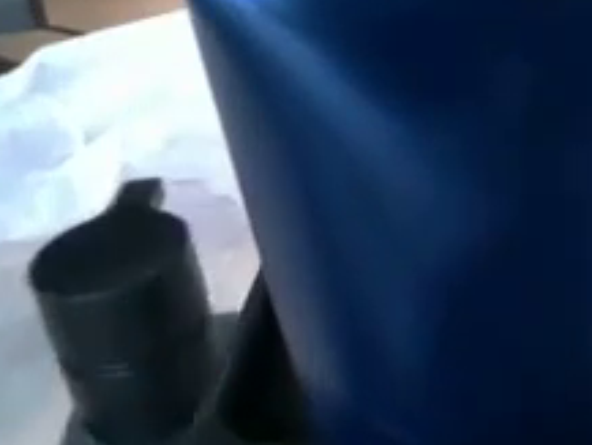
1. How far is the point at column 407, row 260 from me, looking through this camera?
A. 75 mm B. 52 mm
B
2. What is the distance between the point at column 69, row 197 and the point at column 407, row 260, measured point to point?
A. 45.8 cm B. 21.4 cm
B
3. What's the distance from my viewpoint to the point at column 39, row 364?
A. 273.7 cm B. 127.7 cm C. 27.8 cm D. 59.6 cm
C
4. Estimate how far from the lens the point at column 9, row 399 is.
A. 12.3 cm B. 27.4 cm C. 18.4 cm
B
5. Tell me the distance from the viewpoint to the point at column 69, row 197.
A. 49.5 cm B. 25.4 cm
B
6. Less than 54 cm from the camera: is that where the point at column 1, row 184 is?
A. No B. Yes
B
